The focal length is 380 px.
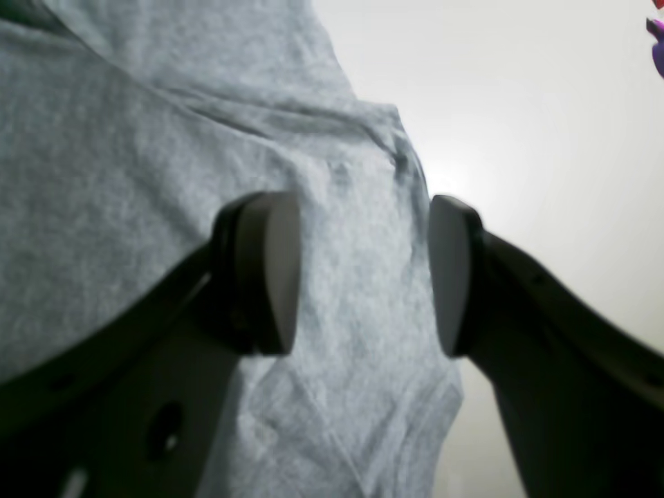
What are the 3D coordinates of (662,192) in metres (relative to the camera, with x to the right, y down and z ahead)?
(0.386, -0.066, 0.409)

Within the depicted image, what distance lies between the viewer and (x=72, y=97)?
197 mm

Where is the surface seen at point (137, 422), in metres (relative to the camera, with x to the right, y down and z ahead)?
(-0.031, 0.028, 0.064)

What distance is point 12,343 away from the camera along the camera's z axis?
0.17 m

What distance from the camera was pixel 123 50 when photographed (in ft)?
0.69

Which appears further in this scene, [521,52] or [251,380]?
[521,52]

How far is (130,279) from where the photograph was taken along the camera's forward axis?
19.2 cm

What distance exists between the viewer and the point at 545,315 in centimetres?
6.5

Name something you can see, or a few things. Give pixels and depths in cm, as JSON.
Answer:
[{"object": "cloth", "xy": [57, 173], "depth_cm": 18.9}]

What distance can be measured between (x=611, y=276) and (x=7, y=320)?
446mm

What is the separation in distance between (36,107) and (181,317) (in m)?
0.18

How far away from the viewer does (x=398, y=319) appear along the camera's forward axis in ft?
0.81

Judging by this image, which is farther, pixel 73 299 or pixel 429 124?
pixel 429 124

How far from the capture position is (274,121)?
23.4 cm

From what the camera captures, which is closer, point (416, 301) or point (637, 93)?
point (416, 301)

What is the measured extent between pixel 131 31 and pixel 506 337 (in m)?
0.24

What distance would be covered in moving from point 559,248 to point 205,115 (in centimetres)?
30.3

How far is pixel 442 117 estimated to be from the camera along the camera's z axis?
29.4 centimetres
